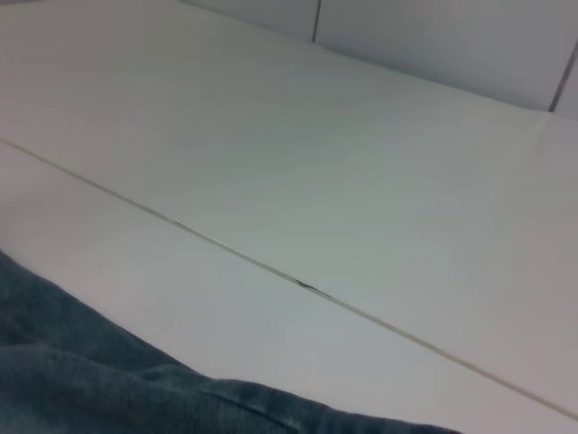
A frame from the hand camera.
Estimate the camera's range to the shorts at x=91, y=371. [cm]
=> From where the picture was taken, the shorts at x=91, y=371 is about 27.3 centimetres away.
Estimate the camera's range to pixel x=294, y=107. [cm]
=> From where the picture was taken, pixel x=294, y=107 is about 68.5 centimetres away.
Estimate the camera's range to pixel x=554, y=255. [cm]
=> From where the picture was taken, pixel x=554, y=255 is about 46.4 centimetres away.
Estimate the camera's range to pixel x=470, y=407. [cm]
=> From where the picture was taken, pixel x=470, y=407 is about 30.7 centimetres away.
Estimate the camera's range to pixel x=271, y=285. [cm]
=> From where the picture was taken, pixel x=271, y=285 is about 37.3 centimetres away.
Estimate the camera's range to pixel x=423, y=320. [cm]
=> From where the picture was taken, pixel x=423, y=320 is about 36.5 centimetres away.
